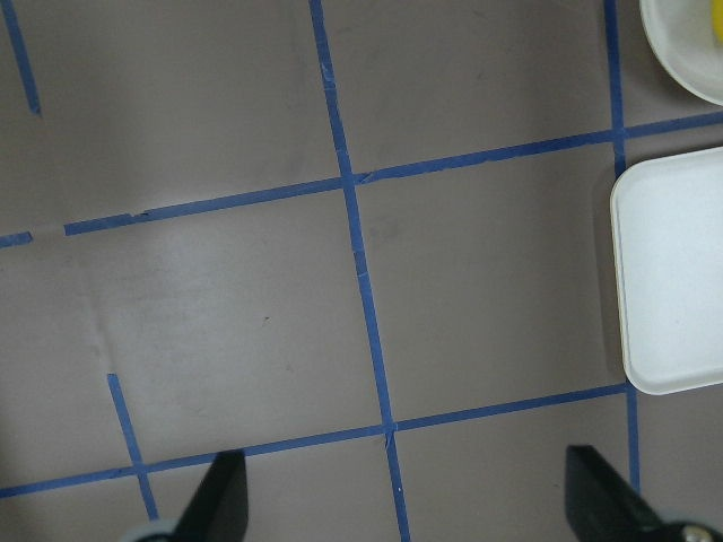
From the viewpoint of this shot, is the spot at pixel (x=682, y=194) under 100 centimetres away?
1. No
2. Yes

2

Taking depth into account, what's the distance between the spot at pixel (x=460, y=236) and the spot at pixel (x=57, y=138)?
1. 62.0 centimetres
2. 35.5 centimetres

2

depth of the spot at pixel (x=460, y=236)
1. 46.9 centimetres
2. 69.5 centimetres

1

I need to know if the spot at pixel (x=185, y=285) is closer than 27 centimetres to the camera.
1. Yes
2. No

2

